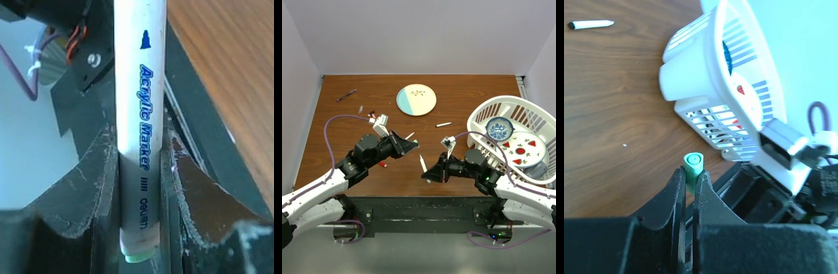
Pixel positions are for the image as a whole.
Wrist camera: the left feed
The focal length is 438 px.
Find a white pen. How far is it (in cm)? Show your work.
Pixel: (141, 51)
Endpoints: (114, 73), (163, 73)
Size in pixels = 163 - 114 = 49 px
True size ≈ 1.3 cm
Depth = focal length × true size / size in pixels = 438 × 1.3 / 49 = 11.6 cm
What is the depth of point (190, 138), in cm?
32.9
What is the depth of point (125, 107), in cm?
11.4
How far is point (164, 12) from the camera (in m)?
0.11
